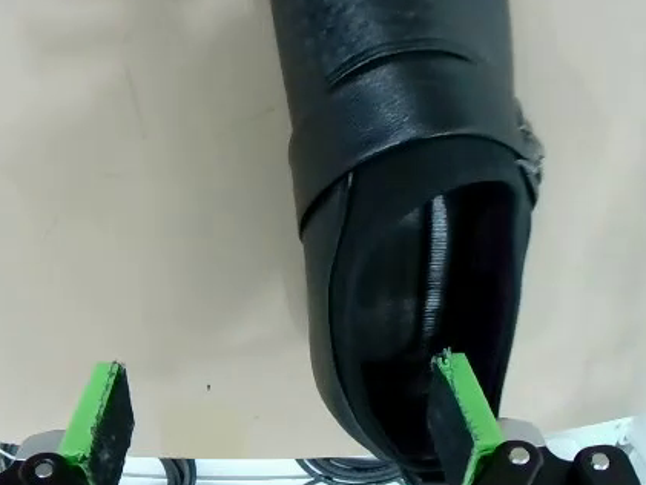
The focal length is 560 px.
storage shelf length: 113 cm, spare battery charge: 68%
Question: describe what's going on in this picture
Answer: a robot gripper with green-edged fingers is over a beige surface where a black shoe is lying, with some coiled cables past the edge.

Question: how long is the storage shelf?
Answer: the storage shelf is 113 cm long.

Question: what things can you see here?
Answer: a black shoe, a plain beige surface, two green-edged gripper fingers and some dark coiled cables.

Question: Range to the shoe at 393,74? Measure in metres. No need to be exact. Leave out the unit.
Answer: 0.13

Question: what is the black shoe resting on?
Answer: the black shoe is on a plain beige surface.

